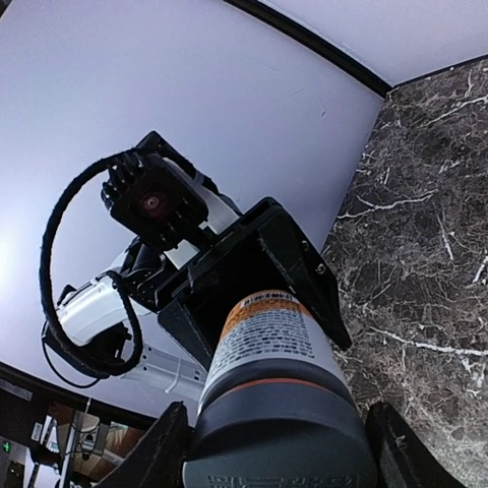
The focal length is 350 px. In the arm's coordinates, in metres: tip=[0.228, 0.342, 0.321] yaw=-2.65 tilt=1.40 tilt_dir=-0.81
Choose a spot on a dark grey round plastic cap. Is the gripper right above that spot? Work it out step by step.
Dark grey round plastic cap: pixel (267, 434)
Spot straight below the gripper: (281, 421)
Gap right in the picture ≈ 0.015 m (as if seen from straight overhead; perspective puts the point's pixel left of the landing spot)
Gap up in the picture ≈ -0.009 m
Picture right, in the arm's axes = (cos(yaw), sin(yaw)) = (cos(-2.65), sin(-2.65)) = (-0.882, -0.472)
Picture up, in the arm's axes = (-sin(yaw), cos(yaw)) = (0.472, -0.882)
Move = gap right × picture right + gap up × picture up = 0.015 × (-0.882, -0.472) + (-0.009) × (0.472, -0.882) = (-0.017, 0.001) m
Goal = tip + move = (0.228, 0.342) + (-0.017, 0.001) = (0.211, 0.343) m
Distance to move = √((-0.017)² + 0.001²) = 0.017 m
Lined up (within 0.02 m)? 0.017 < 0.02, so yes
